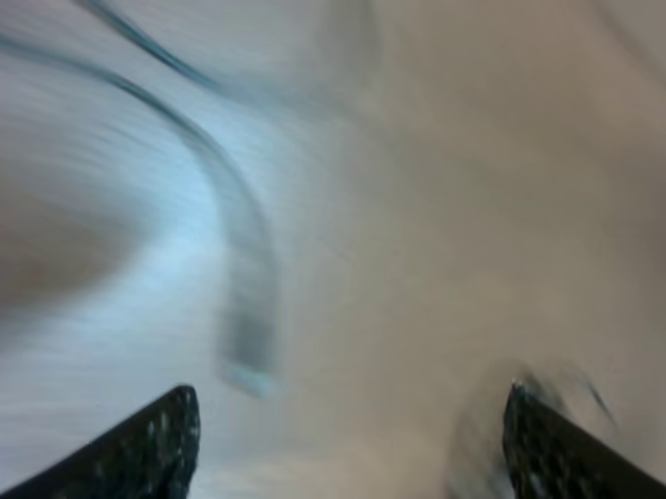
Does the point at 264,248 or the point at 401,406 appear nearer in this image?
the point at 264,248

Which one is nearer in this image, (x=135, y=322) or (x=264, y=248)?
(x=135, y=322)

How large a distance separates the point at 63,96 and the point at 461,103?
234 mm

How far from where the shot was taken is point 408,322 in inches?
12.41

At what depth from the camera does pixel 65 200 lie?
7.36 inches

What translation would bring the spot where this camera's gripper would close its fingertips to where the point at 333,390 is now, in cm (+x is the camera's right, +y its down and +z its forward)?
(-0.3, 5.6, 19.1)

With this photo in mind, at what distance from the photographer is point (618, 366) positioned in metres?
0.55

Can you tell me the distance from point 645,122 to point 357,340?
42.5 centimetres

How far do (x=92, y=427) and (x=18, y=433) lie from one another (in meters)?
0.03

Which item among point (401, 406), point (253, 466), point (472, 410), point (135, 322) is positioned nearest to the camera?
point (135, 322)

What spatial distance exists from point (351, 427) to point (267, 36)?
242 mm

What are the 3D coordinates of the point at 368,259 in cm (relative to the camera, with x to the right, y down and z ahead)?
(2.3, 0.7, 28.4)

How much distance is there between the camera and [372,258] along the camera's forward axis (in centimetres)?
28.5

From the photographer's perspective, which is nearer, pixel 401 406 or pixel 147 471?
pixel 147 471

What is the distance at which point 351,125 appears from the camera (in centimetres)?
25.8

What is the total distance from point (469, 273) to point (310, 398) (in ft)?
0.51

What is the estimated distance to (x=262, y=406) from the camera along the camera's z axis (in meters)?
0.26

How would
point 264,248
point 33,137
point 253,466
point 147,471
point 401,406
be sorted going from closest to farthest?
point 147,471
point 33,137
point 264,248
point 253,466
point 401,406

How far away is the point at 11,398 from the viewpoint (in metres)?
0.19

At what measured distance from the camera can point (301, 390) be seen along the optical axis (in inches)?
10.71

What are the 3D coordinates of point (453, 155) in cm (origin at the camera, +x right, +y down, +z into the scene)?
(8.4, -6.5, 31.0)

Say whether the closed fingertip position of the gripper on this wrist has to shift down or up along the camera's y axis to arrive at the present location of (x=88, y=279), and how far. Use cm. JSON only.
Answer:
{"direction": "up", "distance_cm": 2.1}

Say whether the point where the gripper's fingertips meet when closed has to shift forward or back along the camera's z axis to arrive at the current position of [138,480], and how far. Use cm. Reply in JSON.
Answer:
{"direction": "back", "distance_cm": 2.0}

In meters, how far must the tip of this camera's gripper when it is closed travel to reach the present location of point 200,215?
0.15

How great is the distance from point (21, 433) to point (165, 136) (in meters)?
0.14

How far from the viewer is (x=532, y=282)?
39.9 centimetres

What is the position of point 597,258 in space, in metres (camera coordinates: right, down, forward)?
(0.283, 0.010, 0.465)
